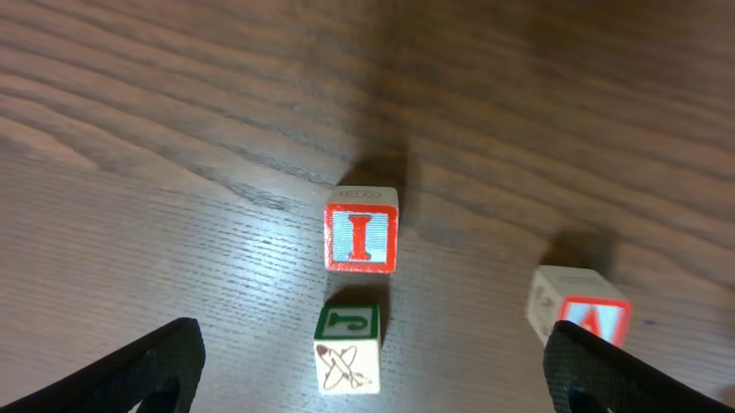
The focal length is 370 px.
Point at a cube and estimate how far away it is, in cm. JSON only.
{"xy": [348, 327], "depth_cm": 17.6}
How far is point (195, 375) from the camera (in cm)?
9.3
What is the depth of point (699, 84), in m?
0.158
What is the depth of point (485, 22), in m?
0.155
